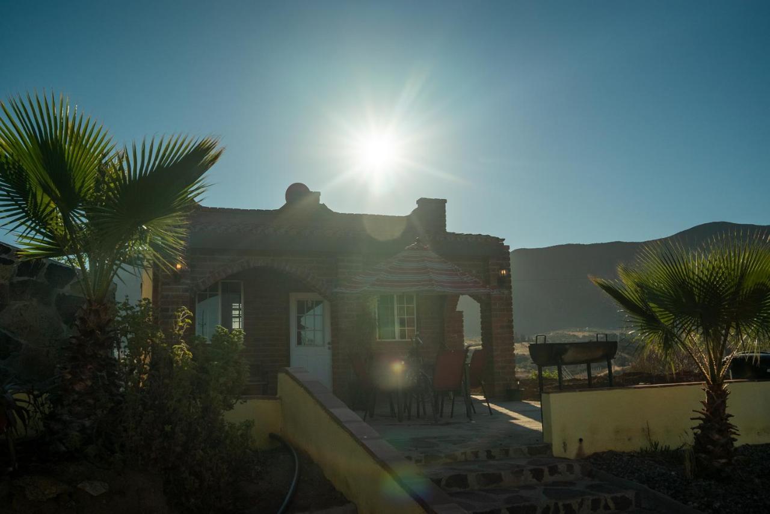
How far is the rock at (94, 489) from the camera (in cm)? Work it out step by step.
Endpoints: (77, 486), (108, 486)
Actual size ≈ 21.8 cm
Apparent size = 108 − 77 = 31 px
Focal length ≈ 610 px
Distance = focal length × actual size / apparent size = 610 × 21.8 / 31 = 429.0 cm
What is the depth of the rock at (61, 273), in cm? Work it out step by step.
Endpoints: (43, 275), (76, 275)
Actual size ≈ 31.6 cm
Apparent size = 76 − 43 = 33 px
Distance = focal length × actual size / apparent size = 610 × 31.6 / 33 = 584.1 cm
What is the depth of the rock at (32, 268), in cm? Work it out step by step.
Endpoints: (16, 268), (43, 268)
Actual size ≈ 25.4 cm
Apparent size = 43 − 16 = 27 px
Distance = focal length × actual size / apparent size = 610 × 25.4 / 27 = 573.9 cm
